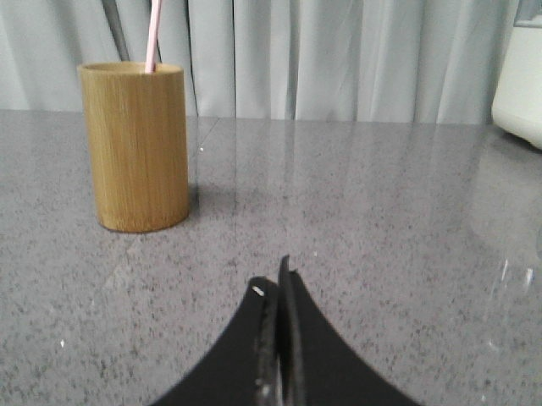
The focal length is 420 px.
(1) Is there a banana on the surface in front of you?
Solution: No, there is no banana on the surface.
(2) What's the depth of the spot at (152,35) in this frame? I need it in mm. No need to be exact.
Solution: 356
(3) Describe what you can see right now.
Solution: Dark gripper fingers point over a speckled grey countertop with a tan cylindrical container holding a pink stick on the left, part of a white object on the right, and a pale ridged backdrop behind.
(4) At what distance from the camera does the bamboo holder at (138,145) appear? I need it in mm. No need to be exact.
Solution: 325
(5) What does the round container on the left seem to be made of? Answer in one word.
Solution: Bamboo
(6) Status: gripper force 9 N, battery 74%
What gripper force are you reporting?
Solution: 9 N
